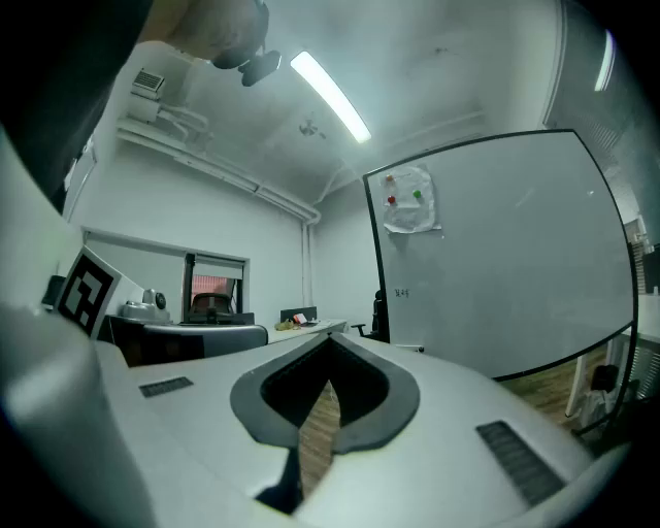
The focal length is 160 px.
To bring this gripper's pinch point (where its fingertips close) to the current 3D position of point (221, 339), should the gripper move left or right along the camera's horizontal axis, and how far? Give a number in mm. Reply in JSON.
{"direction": "left", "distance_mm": 76}

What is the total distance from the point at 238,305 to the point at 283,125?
2727 millimetres

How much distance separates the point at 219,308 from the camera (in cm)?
101.9

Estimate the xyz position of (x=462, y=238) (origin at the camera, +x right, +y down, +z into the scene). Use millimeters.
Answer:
(436, -74, 425)

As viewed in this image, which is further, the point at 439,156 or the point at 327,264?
the point at 327,264

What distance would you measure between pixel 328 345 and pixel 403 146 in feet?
10.016

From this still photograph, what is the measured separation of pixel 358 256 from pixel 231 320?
2.127 m

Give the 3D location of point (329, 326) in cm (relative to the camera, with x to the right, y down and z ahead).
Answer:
(-1.8, 98.2, 223.8)

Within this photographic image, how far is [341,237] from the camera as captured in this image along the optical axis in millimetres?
2909

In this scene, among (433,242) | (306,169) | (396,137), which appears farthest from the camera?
(306,169)

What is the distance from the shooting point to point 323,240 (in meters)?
3.101

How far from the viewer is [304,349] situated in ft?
0.273

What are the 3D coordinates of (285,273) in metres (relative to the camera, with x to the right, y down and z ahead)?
(-0.783, 0.221, 2.621)

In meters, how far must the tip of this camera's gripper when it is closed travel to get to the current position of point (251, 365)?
0.059

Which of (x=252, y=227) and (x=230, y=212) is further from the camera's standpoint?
(x=252, y=227)

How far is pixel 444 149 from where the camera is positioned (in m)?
0.470

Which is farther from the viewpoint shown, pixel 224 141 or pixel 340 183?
pixel 340 183

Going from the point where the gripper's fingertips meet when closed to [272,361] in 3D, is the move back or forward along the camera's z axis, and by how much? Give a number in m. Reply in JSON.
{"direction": "back", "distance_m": 0.043}

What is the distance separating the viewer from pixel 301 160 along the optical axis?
8.140 ft

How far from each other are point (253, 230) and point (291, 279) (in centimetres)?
105.2

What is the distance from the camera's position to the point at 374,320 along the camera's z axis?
2.294 meters

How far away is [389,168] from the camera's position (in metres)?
0.600

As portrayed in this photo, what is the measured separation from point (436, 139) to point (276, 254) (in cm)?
327.6

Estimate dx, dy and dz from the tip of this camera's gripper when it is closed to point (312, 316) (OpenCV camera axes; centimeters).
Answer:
(-31.1, 93.9, 260.4)

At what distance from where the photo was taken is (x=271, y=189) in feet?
7.420

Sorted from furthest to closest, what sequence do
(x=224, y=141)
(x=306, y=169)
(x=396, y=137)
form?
1. (x=306, y=169)
2. (x=396, y=137)
3. (x=224, y=141)

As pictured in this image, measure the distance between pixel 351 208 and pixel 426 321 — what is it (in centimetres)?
273.2
